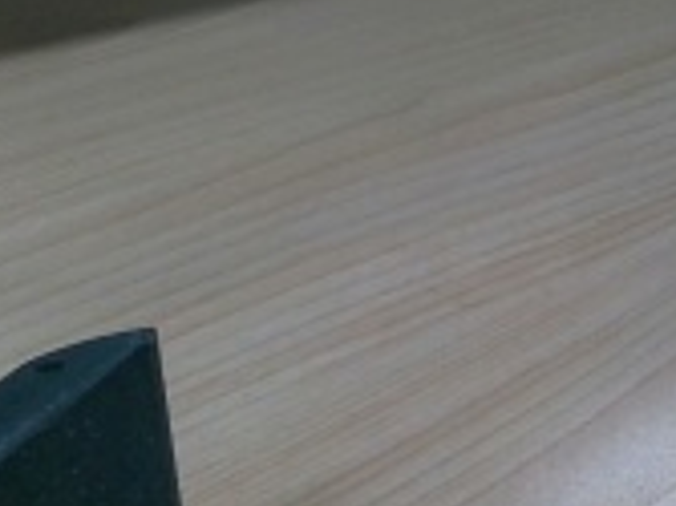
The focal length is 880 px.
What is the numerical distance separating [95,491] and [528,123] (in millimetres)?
257

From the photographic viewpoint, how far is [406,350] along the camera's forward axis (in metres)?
0.221

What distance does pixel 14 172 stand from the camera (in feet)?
0.953

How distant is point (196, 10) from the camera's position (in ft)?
1.283

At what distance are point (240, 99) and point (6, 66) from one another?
0.287ft

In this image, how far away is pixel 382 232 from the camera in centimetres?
26.2

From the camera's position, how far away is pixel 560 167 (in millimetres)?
288

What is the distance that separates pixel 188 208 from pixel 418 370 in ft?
0.312

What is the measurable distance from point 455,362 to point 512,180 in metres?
0.089

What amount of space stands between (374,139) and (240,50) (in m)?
0.085

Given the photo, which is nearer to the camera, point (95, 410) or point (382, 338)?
point (95, 410)

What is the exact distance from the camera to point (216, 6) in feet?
1.293

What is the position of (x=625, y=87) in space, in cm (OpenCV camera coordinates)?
(11.3, -6.6, 33.6)

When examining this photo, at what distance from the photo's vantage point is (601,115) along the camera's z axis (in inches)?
12.45

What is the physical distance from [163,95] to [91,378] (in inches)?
10.15

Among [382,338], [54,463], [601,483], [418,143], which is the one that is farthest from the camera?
[418,143]

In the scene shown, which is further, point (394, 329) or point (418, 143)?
point (418, 143)

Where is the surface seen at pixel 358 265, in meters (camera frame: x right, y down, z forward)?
(0.006, 0.004, 0.249)

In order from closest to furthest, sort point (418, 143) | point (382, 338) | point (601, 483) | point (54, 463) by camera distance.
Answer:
point (54, 463)
point (601, 483)
point (382, 338)
point (418, 143)

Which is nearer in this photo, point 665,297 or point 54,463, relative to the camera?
point 54,463

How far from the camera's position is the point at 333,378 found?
0.703 feet

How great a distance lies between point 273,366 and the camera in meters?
0.218

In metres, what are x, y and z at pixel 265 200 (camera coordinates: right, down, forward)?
(-0.021, -0.016, 0.276)
